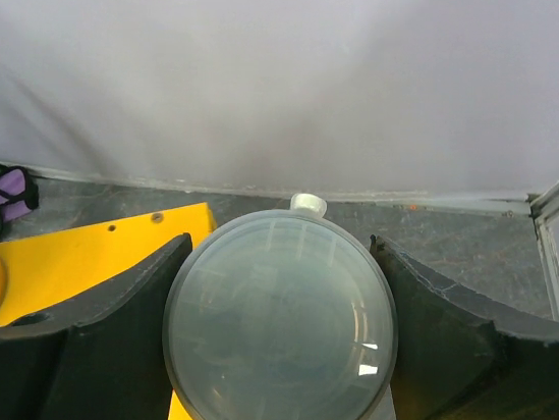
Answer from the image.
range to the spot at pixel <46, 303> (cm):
25.8
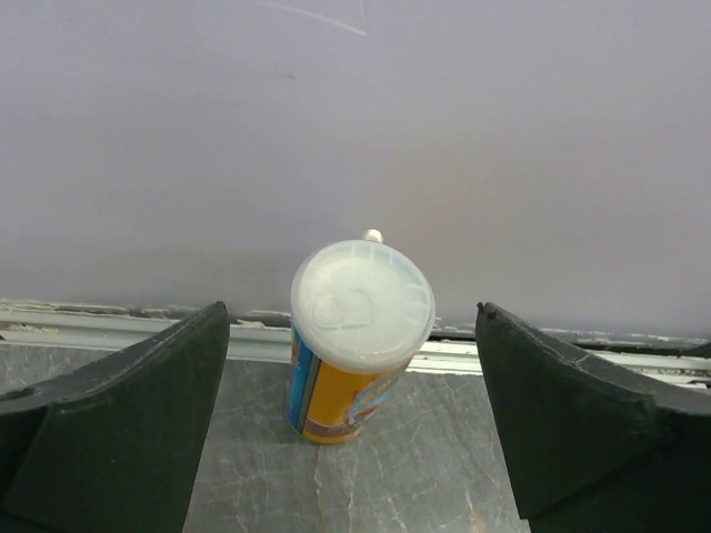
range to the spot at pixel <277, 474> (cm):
27.7
